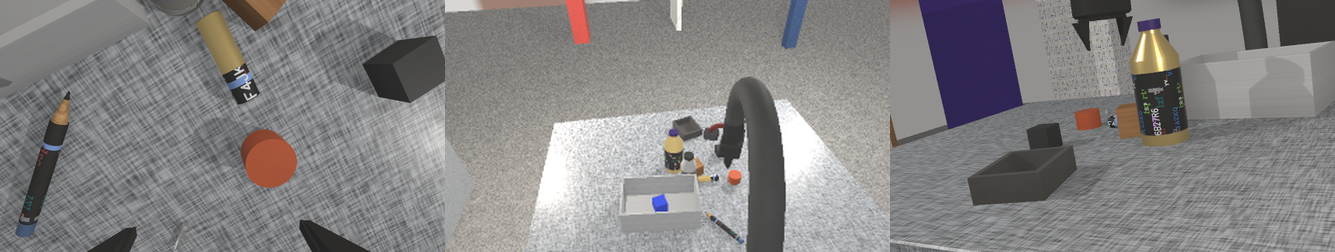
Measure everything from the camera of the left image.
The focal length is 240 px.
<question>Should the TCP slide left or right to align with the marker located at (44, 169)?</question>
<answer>Left.</answer>
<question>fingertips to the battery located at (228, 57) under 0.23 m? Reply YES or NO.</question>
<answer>YES.</answer>
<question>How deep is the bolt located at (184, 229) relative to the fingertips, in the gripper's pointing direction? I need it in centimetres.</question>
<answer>12.3 cm.</answer>
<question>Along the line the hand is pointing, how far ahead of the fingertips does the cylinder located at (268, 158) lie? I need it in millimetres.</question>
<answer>100 mm.</answer>
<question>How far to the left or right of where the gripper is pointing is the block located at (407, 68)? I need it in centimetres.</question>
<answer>14.1 cm to the right.</answer>
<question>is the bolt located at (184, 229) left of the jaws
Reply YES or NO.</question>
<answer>YES.</answer>
